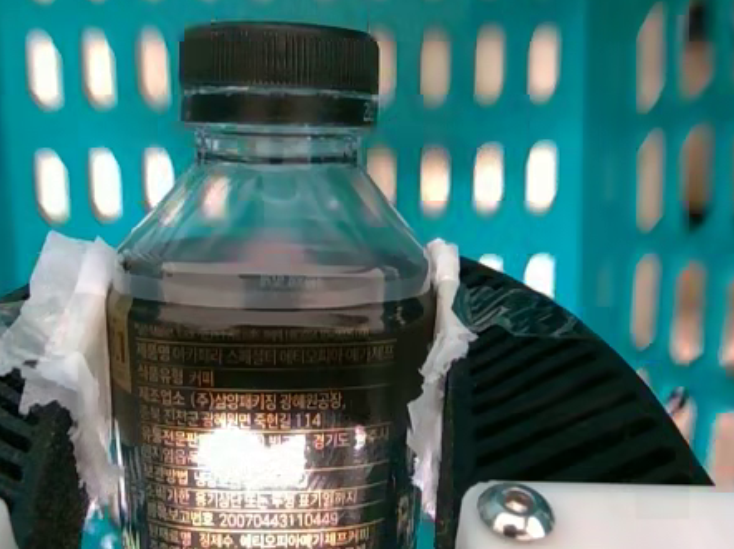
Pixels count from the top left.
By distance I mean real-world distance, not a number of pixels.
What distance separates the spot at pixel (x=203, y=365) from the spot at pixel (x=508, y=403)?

around 4.4 cm

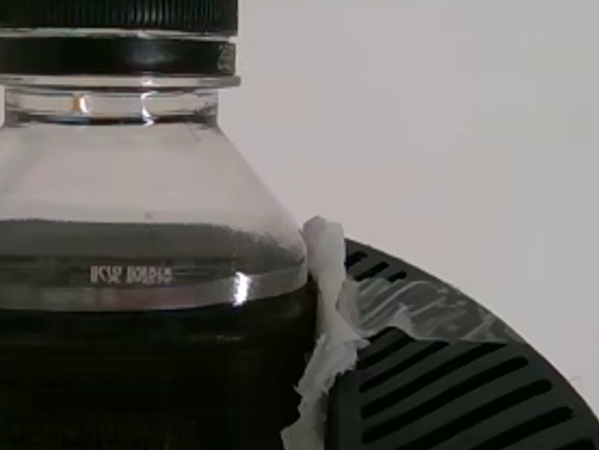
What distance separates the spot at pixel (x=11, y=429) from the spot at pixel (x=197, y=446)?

around 2.2 cm

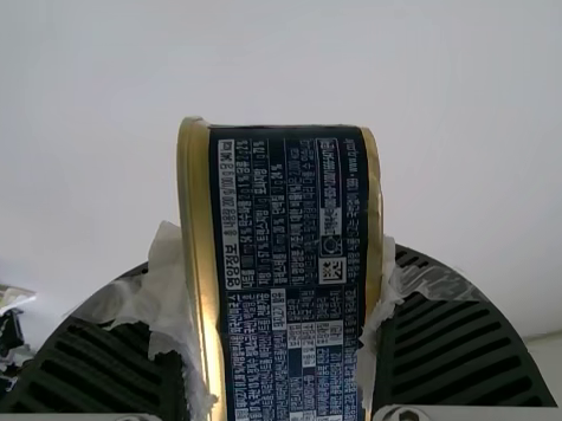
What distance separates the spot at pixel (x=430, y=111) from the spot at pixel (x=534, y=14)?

around 19.3 cm

